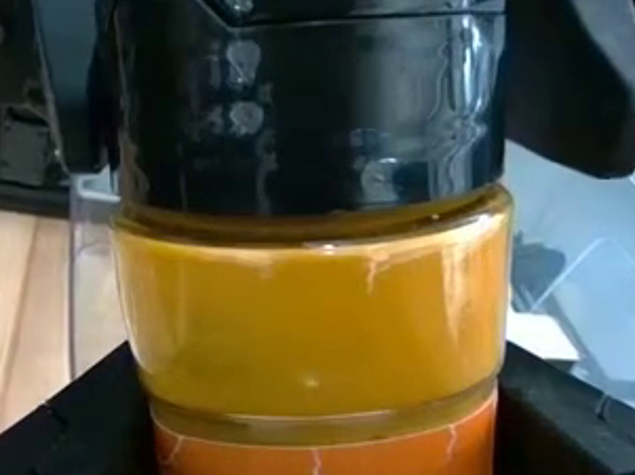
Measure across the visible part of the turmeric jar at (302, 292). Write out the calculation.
True span ≈ 4.0 cm
Edge pixels: (121, 294), (505, 290)
Span in pixels = √((505 − 121)² + (294 − 290)²) = 384 px
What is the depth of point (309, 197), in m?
0.062
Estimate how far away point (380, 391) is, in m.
0.065
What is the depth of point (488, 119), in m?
0.068
